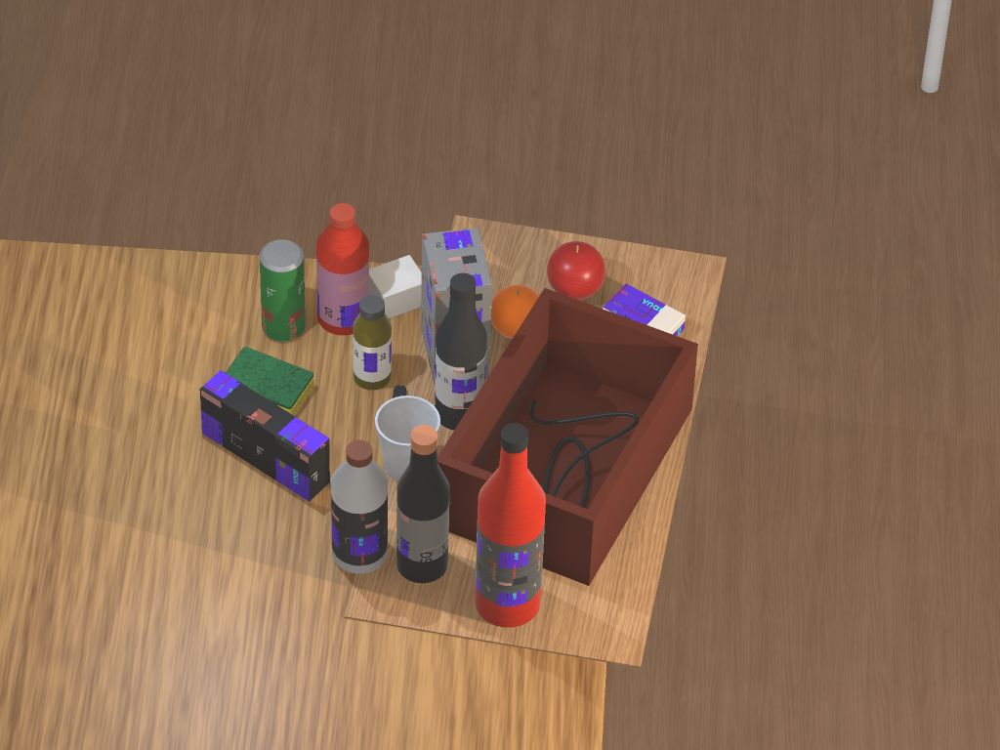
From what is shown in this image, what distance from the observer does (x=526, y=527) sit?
437.0cm

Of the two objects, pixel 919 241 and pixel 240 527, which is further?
pixel 919 241

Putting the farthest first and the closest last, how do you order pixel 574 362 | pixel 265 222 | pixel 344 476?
pixel 265 222 > pixel 574 362 > pixel 344 476

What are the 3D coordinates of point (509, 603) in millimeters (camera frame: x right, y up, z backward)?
(11, -260, -4467)

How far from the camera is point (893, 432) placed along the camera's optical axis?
580.9 centimetres

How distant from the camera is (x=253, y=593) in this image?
178.31 inches

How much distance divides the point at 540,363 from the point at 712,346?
120.4cm

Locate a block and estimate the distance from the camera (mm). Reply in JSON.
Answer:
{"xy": [396, 285], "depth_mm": 4790}

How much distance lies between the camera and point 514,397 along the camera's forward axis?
15.356 feet

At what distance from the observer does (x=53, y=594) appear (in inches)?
177.99

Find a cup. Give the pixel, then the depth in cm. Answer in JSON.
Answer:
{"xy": [398, 429], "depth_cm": 464.7}

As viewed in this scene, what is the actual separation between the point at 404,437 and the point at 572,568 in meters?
0.277

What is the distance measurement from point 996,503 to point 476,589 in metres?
1.441

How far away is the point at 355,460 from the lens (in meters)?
4.420

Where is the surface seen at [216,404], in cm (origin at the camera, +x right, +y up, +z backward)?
(-33.4, -3.5, -462.0)

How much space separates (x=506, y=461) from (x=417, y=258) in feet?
5.659

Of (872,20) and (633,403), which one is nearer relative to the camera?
(633,403)

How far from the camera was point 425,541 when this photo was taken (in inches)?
176.48

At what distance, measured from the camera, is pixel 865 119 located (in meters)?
6.234
